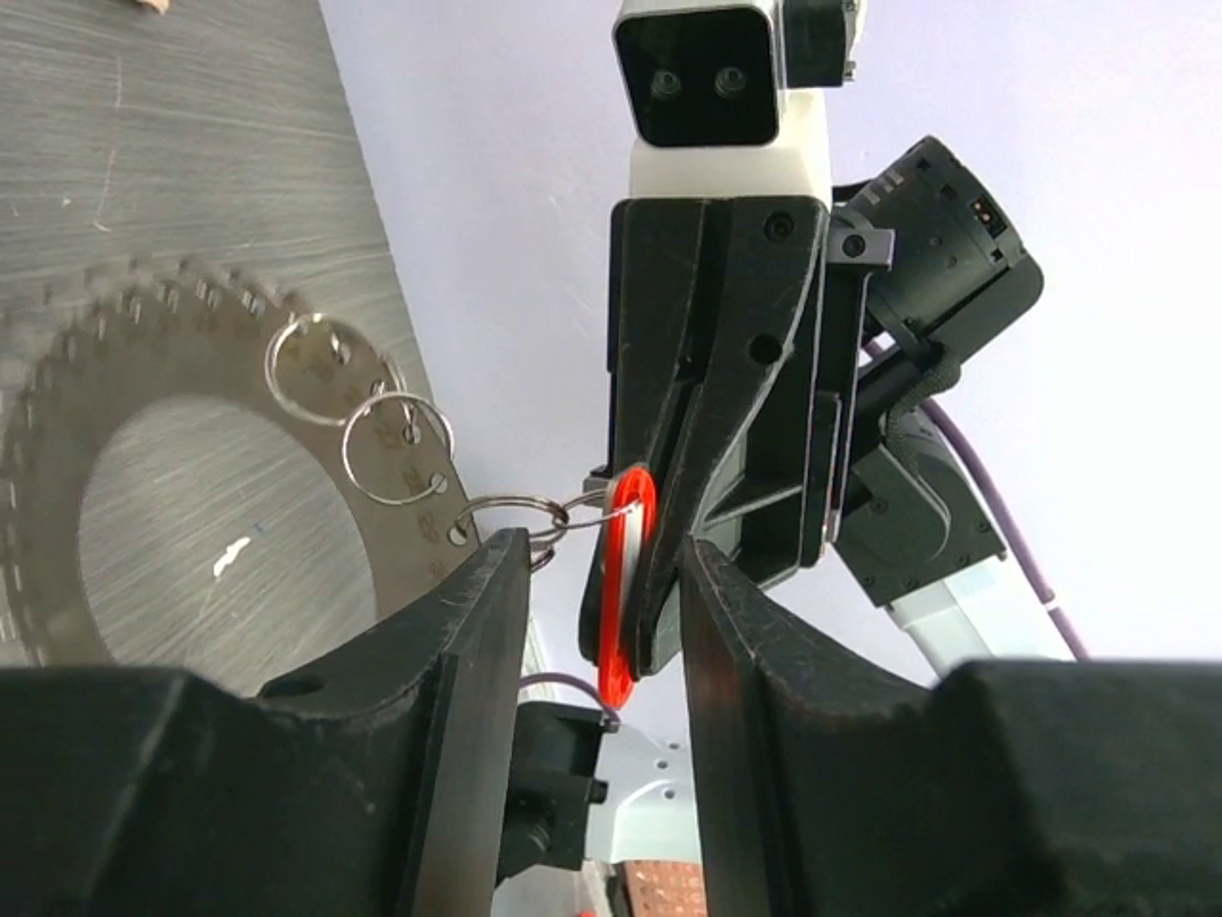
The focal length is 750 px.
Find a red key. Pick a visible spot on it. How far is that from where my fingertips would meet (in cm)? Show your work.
Where the fingertips would meet: pixel (600, 547), depth ≈ 14.9 cm
Red key: pixel (615, 595), depth ≈ 14.1 cm
Forward = object depth - fingertip depth = 14.1 - 14.9 = -0.8 cm
Right of the fingertips ≈ 0.3 cm
Down from the fingertips ≈ 0.8 cm
Distance = sqrt(forward^2 + right^2 + down^2) = sqrt((-0.8)^2 + 0.3^2 + 0.8^2) = 1.2 cm
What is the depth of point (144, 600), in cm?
33.3
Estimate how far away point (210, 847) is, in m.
0.037
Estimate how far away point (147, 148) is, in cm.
37.6
